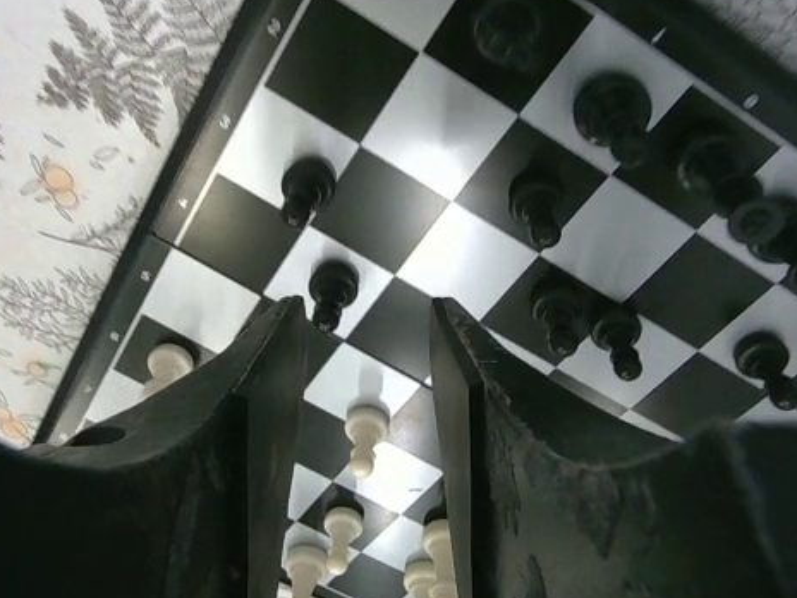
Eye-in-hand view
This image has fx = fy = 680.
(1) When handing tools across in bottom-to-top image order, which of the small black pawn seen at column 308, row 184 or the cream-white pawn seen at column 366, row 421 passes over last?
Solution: the small black pawn
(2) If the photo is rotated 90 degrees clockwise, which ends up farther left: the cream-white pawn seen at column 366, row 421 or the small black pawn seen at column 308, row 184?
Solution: the cream-white pawn
